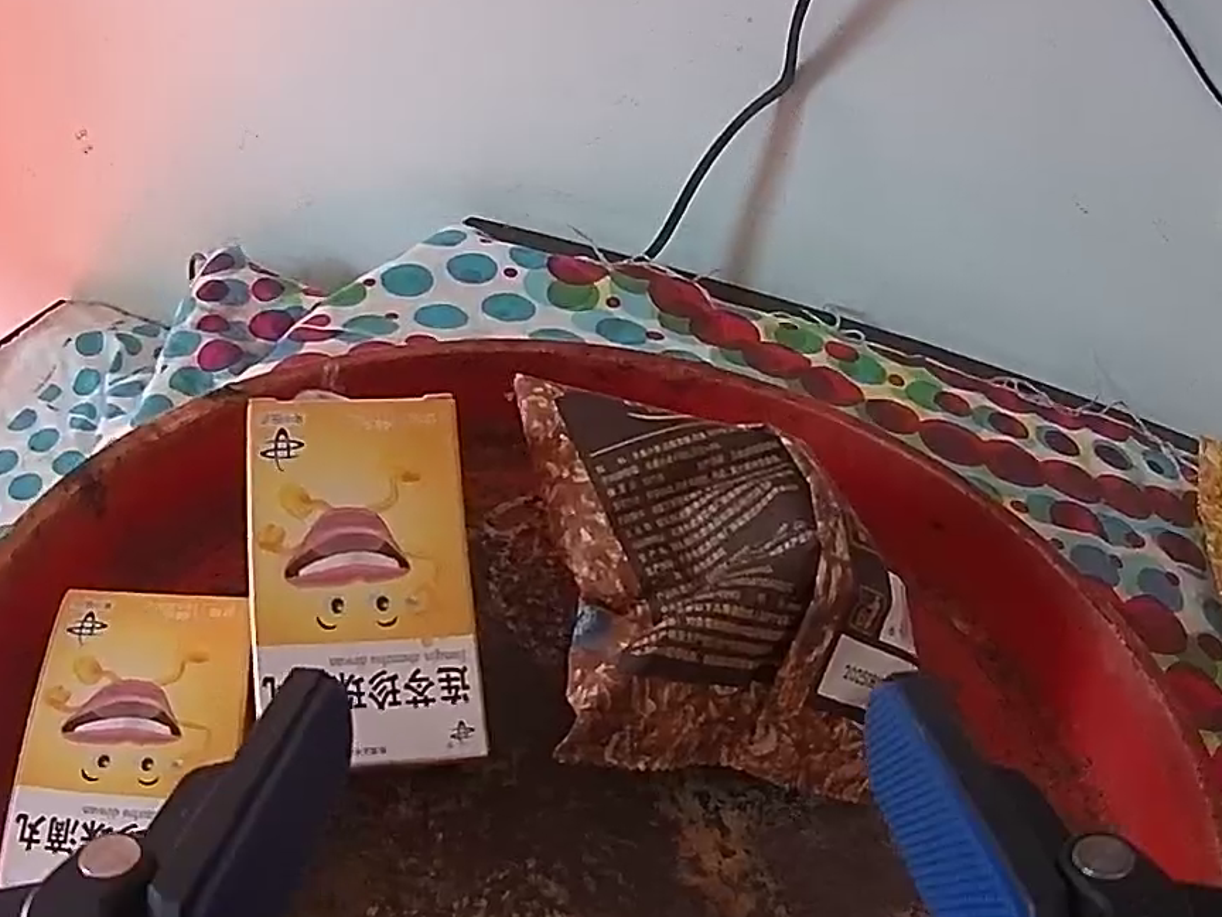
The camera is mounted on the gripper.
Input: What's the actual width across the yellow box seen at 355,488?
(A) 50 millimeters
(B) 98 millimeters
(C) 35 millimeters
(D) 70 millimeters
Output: (A) 50 millimeters
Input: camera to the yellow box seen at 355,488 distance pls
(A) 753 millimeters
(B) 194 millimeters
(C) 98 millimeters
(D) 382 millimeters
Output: (B) 194 millimeters
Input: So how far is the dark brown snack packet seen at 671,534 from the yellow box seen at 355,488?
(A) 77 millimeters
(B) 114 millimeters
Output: (A) 77 millimeters
